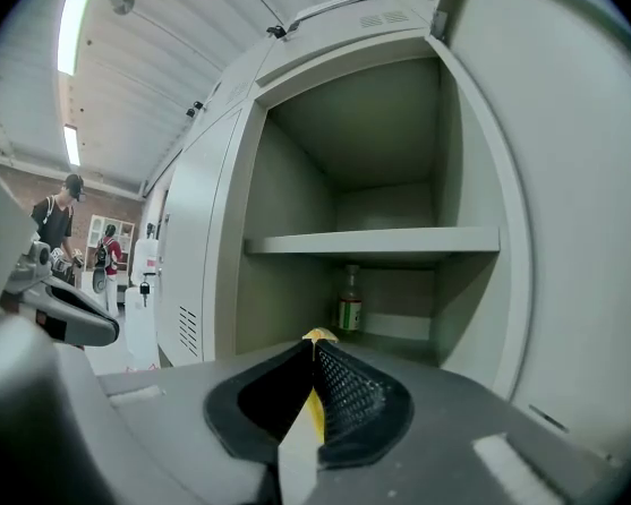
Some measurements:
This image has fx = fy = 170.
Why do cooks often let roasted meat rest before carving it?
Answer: Resting helps the meat keep more of its juices when it is cut.
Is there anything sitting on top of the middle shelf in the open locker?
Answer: No, it looks empty.
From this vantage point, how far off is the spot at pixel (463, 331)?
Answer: About 15.7 centimeters.
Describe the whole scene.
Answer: A gripper points towards an open locker with one shelf and a small clear bottle in the lower part. Closed locker doors are beside it, and to the left two people stand in a room with a brick wall. Bright strip lights hang from a pale ceiling.
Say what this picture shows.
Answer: A gripper with dark jaws faces an open, pale locker that has a small bottle standing below its shelf.
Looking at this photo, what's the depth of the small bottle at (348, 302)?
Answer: About 44.4 centimeters.
